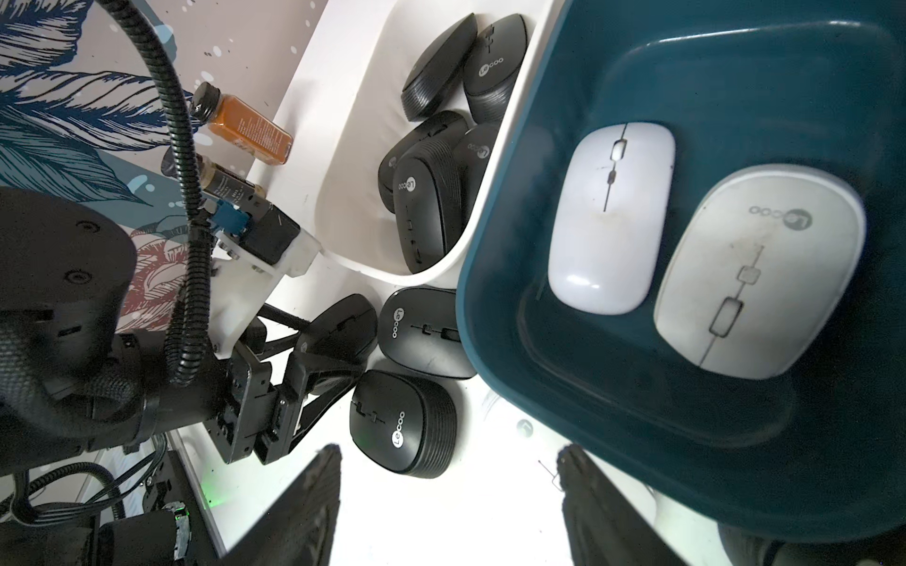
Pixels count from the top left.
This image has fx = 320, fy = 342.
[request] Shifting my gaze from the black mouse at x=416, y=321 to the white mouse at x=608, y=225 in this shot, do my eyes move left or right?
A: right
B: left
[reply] A: right
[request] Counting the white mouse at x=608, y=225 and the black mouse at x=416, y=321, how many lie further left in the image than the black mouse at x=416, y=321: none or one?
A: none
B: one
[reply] A: none
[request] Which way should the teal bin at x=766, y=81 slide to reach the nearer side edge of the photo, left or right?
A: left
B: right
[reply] B: right
